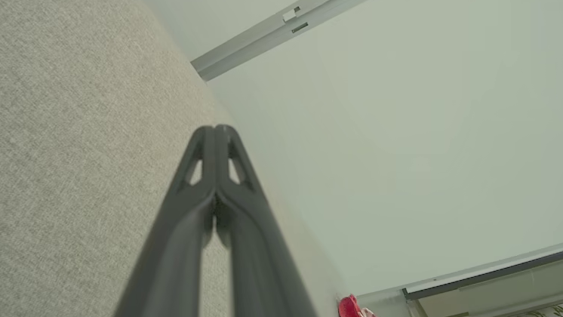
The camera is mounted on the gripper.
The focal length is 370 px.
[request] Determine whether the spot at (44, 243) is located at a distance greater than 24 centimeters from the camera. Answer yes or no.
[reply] no
